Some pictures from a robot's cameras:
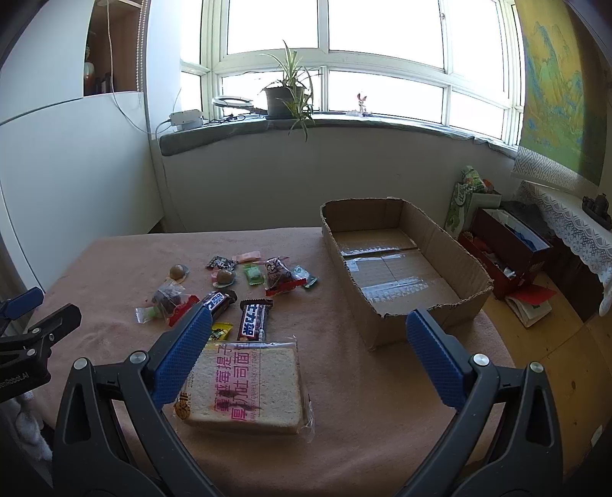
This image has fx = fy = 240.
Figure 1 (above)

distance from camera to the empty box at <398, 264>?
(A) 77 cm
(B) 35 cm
B
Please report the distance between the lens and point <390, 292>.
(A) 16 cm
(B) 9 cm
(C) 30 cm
C
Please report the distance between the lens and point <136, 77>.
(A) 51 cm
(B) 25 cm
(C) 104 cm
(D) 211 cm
A
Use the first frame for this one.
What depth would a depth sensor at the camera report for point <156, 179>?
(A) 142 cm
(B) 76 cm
B
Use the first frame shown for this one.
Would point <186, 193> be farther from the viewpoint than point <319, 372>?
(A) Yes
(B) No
A
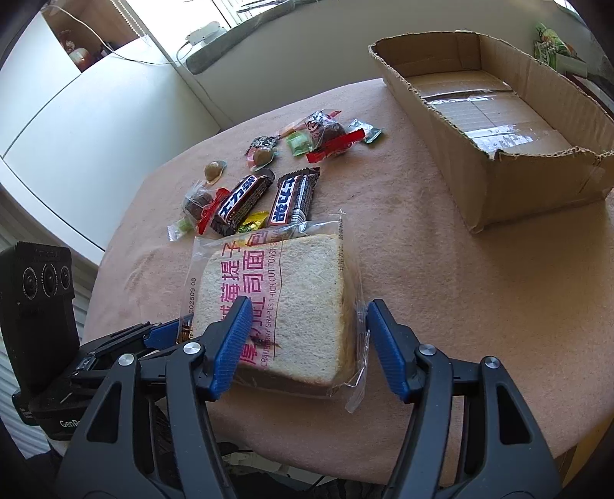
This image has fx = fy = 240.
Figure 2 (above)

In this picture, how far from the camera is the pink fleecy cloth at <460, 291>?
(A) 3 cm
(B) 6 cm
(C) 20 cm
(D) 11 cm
D
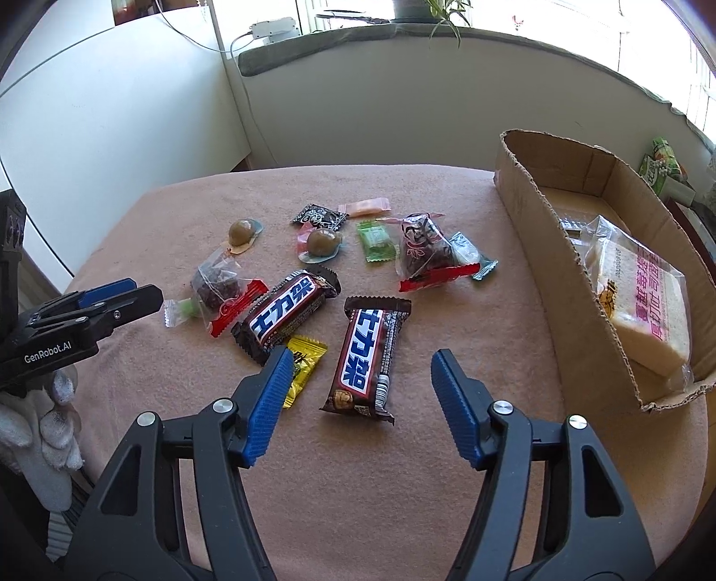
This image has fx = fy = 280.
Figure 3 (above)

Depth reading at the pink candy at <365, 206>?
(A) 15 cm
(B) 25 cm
B
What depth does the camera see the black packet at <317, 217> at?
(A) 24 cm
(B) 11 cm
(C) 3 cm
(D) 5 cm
A
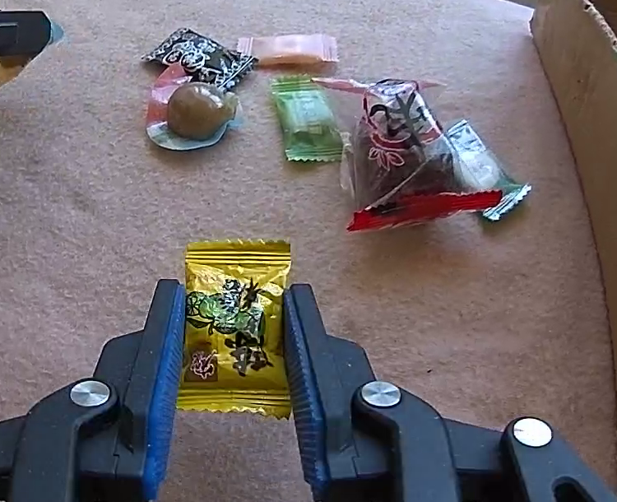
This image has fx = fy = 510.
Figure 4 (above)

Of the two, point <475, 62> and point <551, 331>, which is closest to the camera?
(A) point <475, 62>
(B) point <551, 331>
B
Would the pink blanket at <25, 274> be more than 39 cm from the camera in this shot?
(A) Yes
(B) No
B
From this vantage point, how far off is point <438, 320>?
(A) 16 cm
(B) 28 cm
A
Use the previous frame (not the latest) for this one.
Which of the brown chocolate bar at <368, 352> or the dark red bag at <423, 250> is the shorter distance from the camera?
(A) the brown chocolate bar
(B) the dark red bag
A
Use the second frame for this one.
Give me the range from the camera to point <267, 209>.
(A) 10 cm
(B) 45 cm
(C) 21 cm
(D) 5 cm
C
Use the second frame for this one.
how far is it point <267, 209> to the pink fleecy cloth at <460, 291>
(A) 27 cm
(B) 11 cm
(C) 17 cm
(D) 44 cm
C
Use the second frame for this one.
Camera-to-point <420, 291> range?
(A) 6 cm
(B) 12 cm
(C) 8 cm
B
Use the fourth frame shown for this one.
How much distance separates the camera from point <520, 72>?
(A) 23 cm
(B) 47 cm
A
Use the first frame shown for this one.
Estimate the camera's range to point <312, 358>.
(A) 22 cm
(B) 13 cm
A
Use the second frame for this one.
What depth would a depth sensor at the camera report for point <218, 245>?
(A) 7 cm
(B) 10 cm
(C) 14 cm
C
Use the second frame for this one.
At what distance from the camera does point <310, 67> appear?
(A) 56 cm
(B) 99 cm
A
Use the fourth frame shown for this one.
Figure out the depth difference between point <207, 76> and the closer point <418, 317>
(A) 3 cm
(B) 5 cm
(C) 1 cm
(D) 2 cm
B
